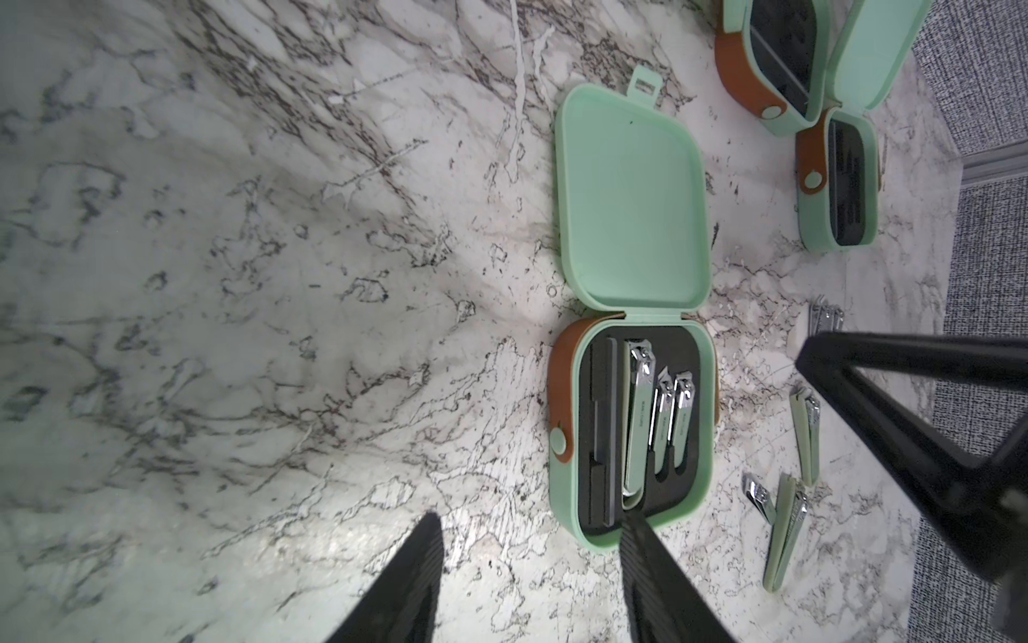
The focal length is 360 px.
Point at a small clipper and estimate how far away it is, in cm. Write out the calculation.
Pixel: (640, 360)
Endpoints: (636, 504), (640, 339)
Size in pixels = √((640 - 636)² + (504 - 339)²) = 165 px
Real size ≈ 8.3 cm
Distance from the camera = focal length × real size / size in pixels = 360 × 8.3 / 165 = 18.1 cm
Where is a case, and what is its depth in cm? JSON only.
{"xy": [629, 162], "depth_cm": 19.8}
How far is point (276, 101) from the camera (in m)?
0.119
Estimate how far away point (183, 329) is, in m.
0.109
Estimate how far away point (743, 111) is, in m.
0.250
